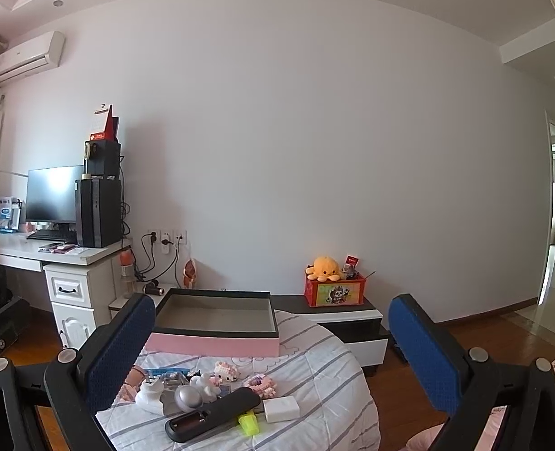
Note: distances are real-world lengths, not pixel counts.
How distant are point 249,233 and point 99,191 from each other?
897 mm

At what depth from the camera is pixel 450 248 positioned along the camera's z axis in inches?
71.26

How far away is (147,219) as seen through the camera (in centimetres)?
159.2

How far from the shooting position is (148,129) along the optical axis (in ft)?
5.04

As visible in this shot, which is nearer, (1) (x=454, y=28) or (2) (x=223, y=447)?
(2) (x=223, y=447)

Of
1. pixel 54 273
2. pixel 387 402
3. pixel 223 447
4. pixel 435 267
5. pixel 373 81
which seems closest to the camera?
pixel 223 447

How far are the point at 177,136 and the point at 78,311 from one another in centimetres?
114.5

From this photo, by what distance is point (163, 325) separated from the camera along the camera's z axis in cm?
59.8

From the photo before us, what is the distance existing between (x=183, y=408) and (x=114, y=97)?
1.87m

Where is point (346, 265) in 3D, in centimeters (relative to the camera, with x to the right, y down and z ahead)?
(43.7, 25.2, 172.2)

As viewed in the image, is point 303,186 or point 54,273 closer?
point 54,273

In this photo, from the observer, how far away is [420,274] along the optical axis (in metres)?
1.80

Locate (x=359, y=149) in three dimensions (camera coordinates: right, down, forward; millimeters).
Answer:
(523, -477, 1673)

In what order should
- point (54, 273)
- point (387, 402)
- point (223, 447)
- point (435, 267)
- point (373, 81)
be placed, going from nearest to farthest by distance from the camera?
point (223, 447) → point (54, 273) → point (387, 402) → point (373, 81) → point (435, 267)

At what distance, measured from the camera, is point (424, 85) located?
167.2cm

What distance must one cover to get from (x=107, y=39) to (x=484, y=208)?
10.521ft

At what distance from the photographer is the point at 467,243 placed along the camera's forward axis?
5.987 feet

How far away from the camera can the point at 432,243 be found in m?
1.79

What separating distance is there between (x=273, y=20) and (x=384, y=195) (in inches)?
55.54

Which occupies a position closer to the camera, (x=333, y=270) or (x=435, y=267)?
(x=333, y=270)

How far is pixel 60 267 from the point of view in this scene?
3.411 ft

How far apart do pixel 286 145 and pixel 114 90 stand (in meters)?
1.23

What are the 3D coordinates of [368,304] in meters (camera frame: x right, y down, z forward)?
(0.538, 0.467, 1.550)
